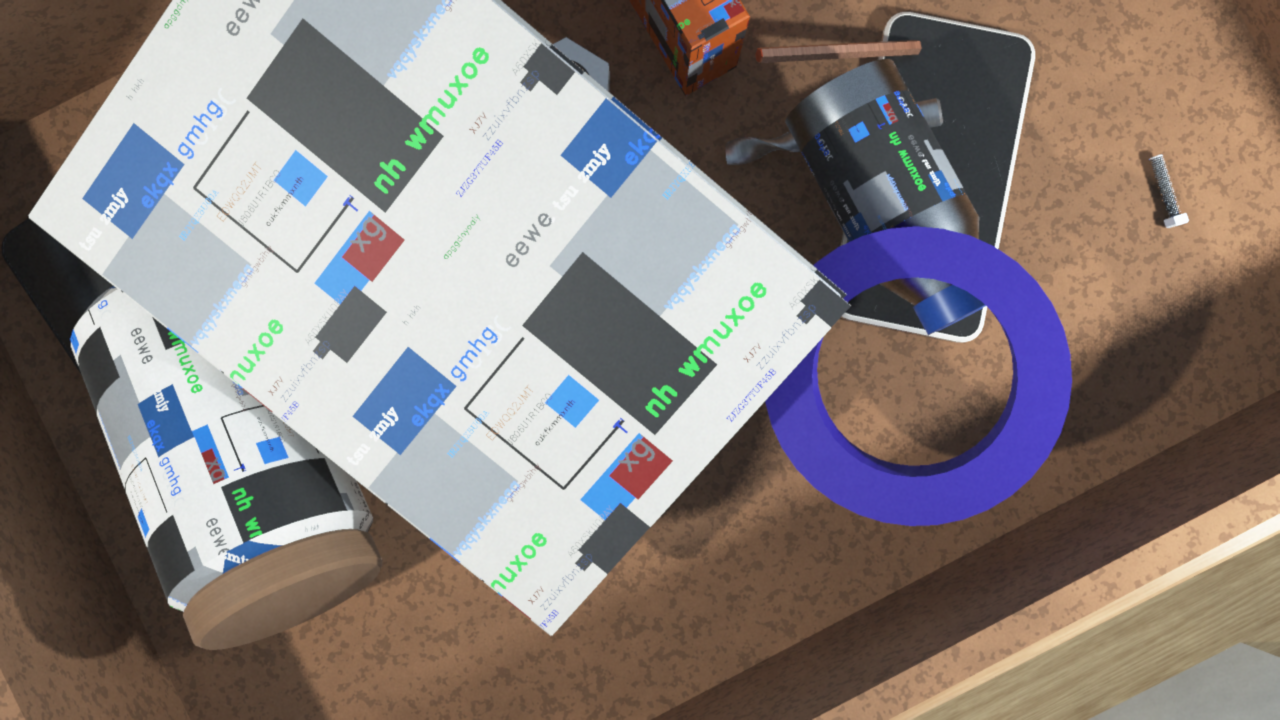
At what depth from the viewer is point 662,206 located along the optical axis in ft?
1.38

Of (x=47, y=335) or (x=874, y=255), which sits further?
(x=47, y=335)

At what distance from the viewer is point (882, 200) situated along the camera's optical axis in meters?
0.48

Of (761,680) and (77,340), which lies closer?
(77,340)

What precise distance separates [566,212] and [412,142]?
0.194ft

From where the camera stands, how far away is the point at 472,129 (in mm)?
419

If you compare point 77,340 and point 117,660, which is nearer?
point 77,340

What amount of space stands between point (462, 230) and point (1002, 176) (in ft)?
0.85

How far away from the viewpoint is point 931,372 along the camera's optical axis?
551 millimetres

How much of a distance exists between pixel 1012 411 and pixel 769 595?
15.3 cm

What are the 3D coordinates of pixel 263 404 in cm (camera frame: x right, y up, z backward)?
(-14.1, -1.7, -45.2)

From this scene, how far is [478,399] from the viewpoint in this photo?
0.44 m

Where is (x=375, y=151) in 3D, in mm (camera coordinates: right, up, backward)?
(-93, 73, -424)

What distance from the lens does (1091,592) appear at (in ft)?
1.41

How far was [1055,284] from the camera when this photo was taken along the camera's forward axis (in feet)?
1.81

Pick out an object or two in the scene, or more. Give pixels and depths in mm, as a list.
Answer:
- book [442, 268]: 432 mm

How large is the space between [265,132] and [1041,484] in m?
0.36

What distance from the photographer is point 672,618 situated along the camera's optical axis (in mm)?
546
